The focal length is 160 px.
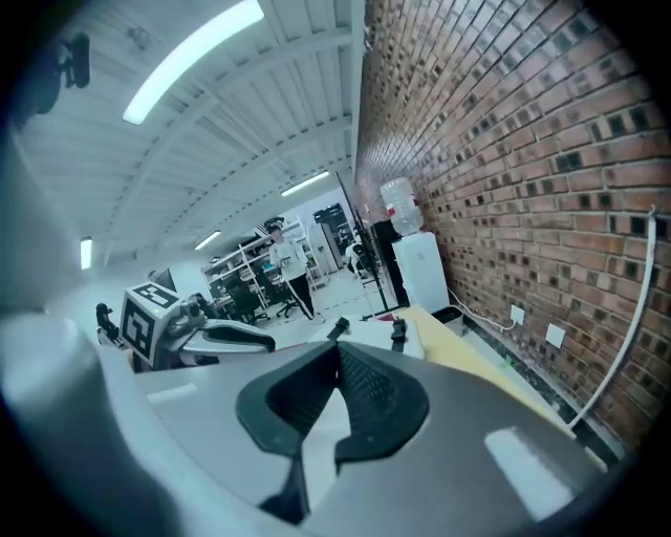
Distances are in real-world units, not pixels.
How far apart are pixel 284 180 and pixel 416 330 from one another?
4.18m

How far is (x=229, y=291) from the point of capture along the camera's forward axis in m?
3.13

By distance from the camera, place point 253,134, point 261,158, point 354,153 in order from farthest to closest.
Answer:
point 354,153 > point 261,158 > point 253,134

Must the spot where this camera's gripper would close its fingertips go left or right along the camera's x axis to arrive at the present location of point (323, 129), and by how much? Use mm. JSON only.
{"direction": "left", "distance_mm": 248}

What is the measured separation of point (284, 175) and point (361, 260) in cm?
263.6

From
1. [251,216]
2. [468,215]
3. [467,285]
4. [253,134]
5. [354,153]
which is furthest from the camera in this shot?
[251,216]

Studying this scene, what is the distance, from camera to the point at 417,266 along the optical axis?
1.10 meters

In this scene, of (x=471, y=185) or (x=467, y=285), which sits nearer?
(x=471, y=185)

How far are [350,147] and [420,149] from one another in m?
2.88

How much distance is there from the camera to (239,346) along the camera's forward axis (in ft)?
0.47

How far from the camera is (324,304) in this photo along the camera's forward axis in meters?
2.89

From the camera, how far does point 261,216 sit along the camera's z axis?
400.8cm

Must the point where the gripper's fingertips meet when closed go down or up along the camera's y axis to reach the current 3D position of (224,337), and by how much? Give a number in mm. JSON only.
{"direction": "down", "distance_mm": 43}

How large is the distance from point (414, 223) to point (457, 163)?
1.749 ft

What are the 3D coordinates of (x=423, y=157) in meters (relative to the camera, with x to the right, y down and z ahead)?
(0.596, -0.764, 0.922)

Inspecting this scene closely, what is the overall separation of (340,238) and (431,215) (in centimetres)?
353.6

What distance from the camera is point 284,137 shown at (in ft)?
6.80

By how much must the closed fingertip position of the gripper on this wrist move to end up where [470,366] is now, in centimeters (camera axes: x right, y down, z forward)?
(25.9, 14.3, 11.4)

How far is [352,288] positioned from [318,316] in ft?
3.01

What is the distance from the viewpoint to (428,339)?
346 mm

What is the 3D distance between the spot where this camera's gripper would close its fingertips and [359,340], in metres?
0.27

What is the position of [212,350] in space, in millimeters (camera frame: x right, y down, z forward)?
(-133, 90, 127)

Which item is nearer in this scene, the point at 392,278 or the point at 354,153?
the point at 392,278

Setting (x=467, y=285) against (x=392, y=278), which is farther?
(x=392, y=278)

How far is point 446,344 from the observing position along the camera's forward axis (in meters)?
0.30

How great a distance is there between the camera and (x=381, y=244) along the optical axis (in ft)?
5.68

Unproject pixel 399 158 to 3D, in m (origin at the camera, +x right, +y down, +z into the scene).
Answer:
(0.558, -0.976, 1.242)
